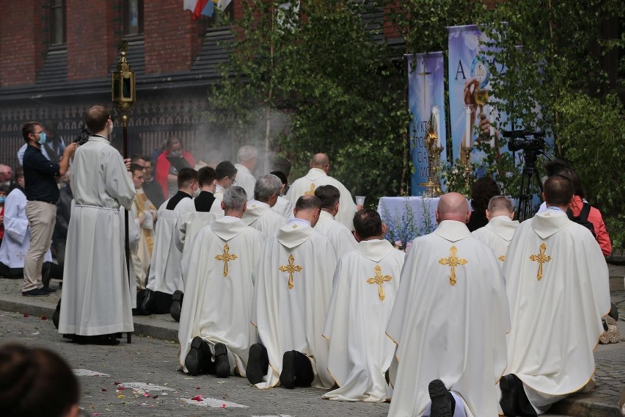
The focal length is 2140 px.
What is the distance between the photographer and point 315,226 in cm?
1834

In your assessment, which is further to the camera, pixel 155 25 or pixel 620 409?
pixel 155 25

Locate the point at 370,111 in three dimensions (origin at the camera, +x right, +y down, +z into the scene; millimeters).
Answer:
(912, -1528, 33875)

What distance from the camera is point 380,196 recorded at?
112 ft

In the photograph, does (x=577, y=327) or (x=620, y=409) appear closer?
(x=620, y=409)

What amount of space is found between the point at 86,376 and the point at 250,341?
5.56 ft

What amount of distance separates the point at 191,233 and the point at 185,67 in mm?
23872

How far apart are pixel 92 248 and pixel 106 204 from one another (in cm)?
44

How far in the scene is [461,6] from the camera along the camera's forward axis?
32062 mm

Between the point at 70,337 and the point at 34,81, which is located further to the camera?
the point at 34,81

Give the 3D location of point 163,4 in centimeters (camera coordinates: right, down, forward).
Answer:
(-330, -454, 4753)

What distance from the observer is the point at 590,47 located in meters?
31.6

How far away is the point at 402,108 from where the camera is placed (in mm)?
33156

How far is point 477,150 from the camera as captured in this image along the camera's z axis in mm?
29781

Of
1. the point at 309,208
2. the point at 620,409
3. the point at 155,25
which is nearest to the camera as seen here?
the point at 620,409

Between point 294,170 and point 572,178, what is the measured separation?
16.6m

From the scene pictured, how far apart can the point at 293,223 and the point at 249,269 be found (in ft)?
4.12

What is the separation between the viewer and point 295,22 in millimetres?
34594

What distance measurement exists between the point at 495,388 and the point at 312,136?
21.0 metres

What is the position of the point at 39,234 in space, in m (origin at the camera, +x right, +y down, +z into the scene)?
(-3.35, 0.32, 26.33)

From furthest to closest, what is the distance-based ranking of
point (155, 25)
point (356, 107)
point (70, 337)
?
point (155, 25) → point (356, 107) → point (70, 337)

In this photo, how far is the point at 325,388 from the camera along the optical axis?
661 inches

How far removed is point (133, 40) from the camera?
50094 millimetres
